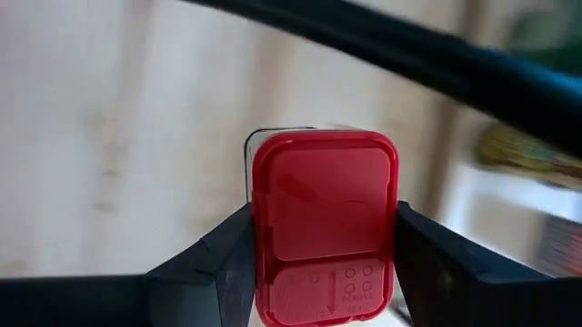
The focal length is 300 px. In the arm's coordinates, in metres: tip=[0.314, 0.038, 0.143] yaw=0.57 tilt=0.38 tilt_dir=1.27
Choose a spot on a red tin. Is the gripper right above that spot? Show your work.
Red tin: pixel (324, 222)
Going straight down, the gripper lands at: (322, 214)
Gap right in the image ~ -0.008 m
Gap up in the image ~ 0.004 m
Image right, in the arm's axes = (cos(yaw), sin(yaw)) = (cos(0.57), sin(0.57)) = (0.842, 0.540)
Image up, in the arm's axes = (-sin(yaw), cos(yaw)) = (-0.540, 0.842)
Move = gap right * image right + gap up * image up = -0.008 * (0.842, 0.540) + 0.004 * (-0.540, 0.842) = (-0.009, -0.001) m
Goal = tip + move = (0.314, 0.038) + (-0.009, -0.001) = (0.305, 0.037) m
Distance to move = sqrt((-0.009)**2 + (-0.001)**2) = 0.009 m
Lined up (within 0.02 m)? 0.009 < 0.02, so yes
